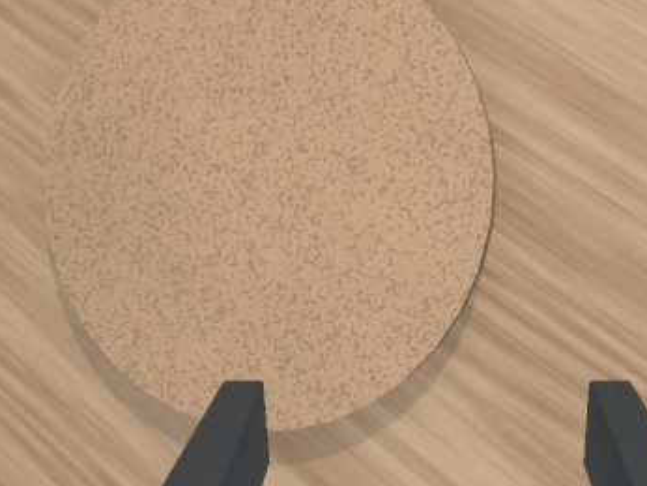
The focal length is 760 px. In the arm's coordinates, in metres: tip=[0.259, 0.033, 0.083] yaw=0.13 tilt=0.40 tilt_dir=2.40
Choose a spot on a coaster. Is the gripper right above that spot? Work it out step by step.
Coaster: at (270, 178)
Going straight down, the gripper lands at: (465, 380)
Gap right in the picture: about -0.039 m
Gap up in the picture: about 0.039 m
Picture right, in the arm's axes = (cos(yaw), sin(yaw)) = (cos(0.13), sin(0.13)) = (0.992, 0.130)
Picture up, in the arm's axes = (-sin(yaw), cos(yaw)) = (-0.130, 0.992)
Move = gap right * picture right + gap up * picture up = -0.039 * (0.992, 0.130) + 0.039 * (-0.130, 0.992) = (-0.044, 0.034) m
New position = tip + move = (0.259, 0.033) + (-0.044, 0.034) = (0.215, 0.067) m
Distance to move = sqrt((-0.044)^2 + 0.034^2) = 0.056 m
Lined up (within 0.02 m)? 0.056 >= 0.02, so no
